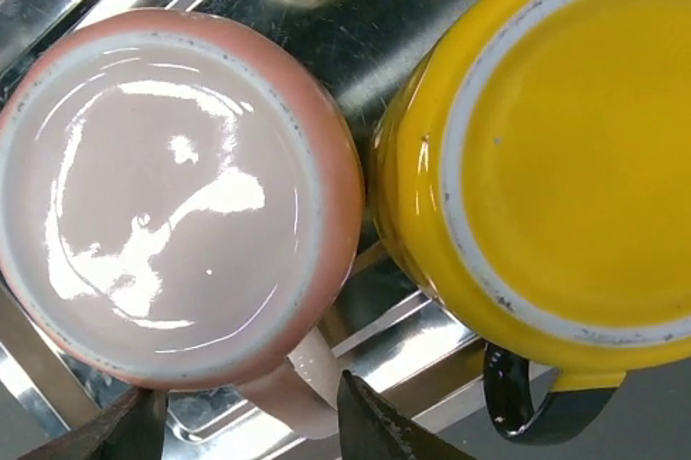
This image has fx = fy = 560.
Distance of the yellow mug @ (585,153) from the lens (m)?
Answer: approx. 0.101 meters
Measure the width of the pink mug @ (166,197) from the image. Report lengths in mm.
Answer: approx. 76 millimeters
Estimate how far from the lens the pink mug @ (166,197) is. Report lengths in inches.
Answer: approx. 4.3 inches
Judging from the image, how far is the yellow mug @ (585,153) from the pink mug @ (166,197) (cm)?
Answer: approx. 7.9 centimeters
